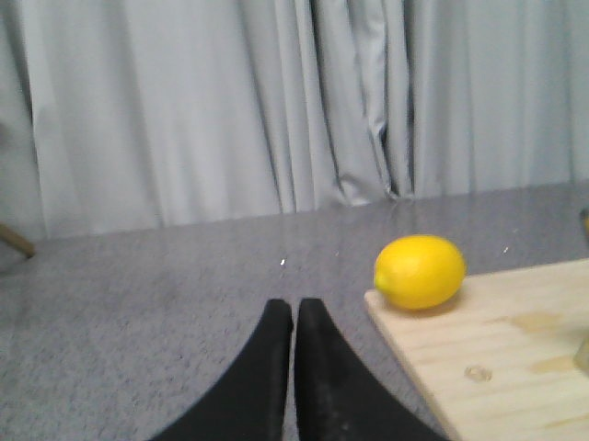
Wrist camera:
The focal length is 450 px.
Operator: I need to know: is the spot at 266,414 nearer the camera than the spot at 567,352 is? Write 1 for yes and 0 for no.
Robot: 1
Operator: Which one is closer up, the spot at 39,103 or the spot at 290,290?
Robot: The spot at 290,290.
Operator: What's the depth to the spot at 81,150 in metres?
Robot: 0.689 m.
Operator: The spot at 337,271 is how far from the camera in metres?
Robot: 0.538 m.
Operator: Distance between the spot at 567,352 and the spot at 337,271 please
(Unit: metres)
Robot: 0.253 m.
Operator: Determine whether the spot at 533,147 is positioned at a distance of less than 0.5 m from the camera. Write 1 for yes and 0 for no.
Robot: 0
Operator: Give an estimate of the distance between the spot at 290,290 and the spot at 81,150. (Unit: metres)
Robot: 0.408 m.
